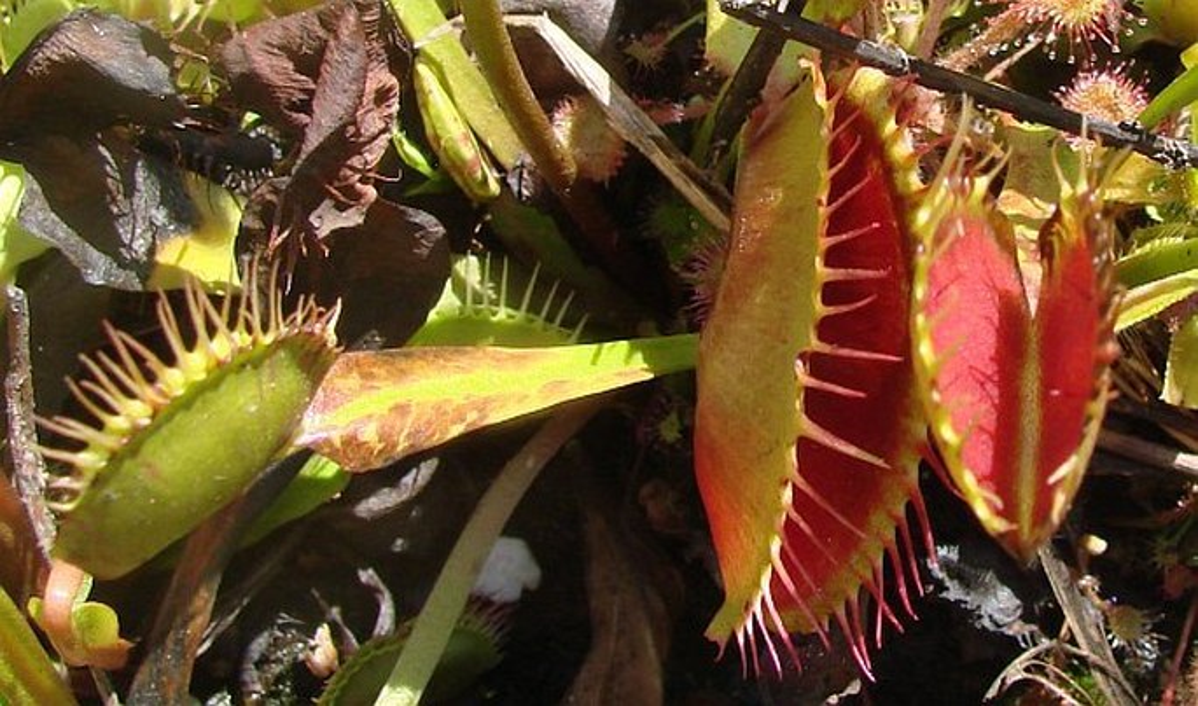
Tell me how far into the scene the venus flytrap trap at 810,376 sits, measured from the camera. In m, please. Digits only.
0.108
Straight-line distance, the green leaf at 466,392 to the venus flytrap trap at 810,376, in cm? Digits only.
1.9
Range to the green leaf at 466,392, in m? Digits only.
0.115
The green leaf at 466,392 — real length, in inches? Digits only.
0.9
